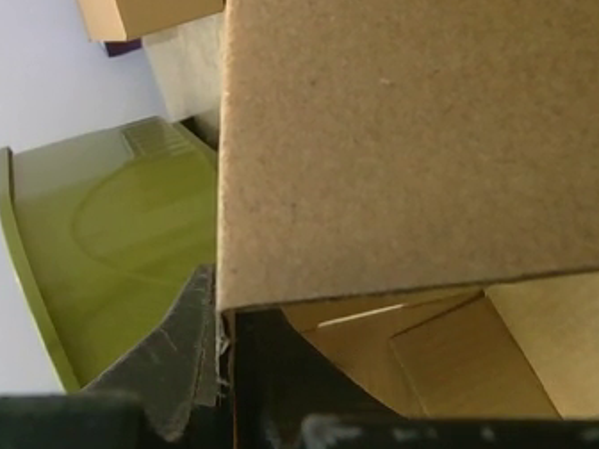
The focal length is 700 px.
Give me the range from the camera to the spot at 430,253. In cm, please.
9.4

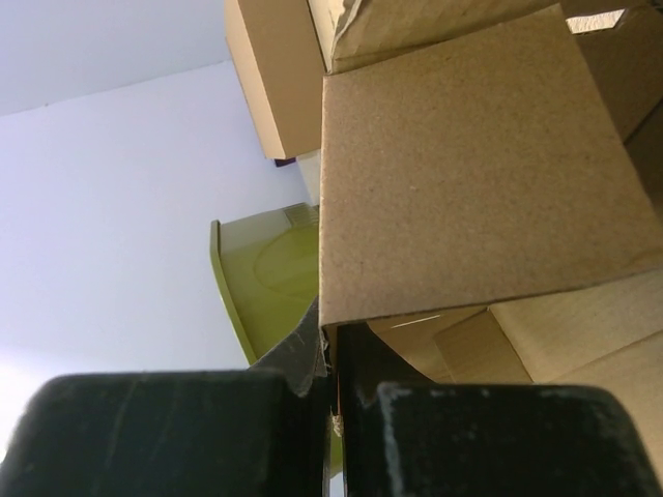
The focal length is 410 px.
Give me the range from the camera to the spot at 608,240. In cm, please.
8.0

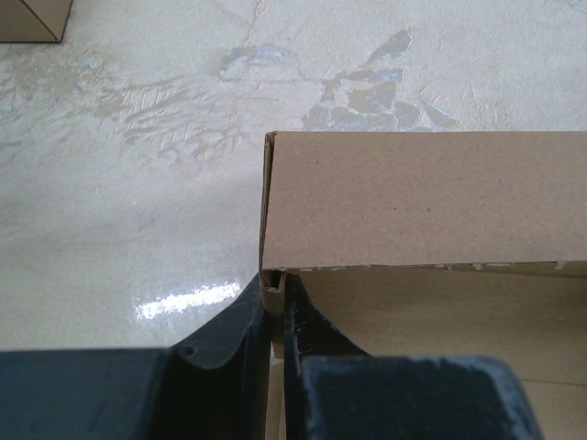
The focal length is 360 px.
Give me the range from the camera to the spot at 55,146. In cm, please.
21.3

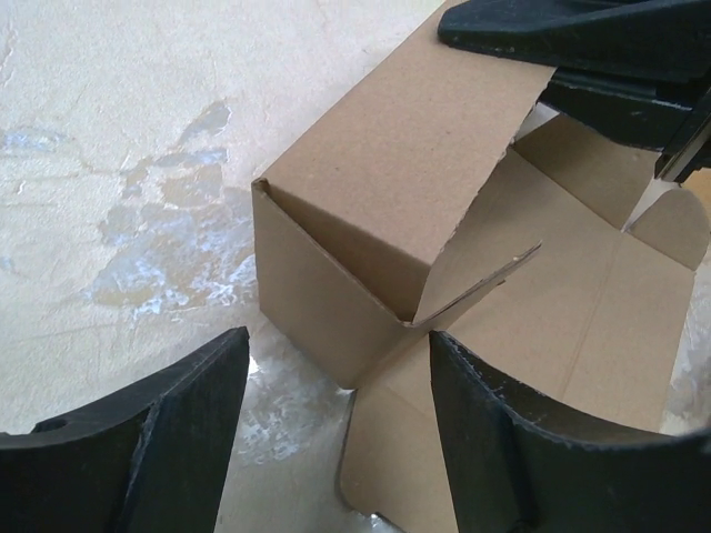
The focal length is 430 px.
Give me the range from the camera to the spot at 412,248. In cm, please.
9.7

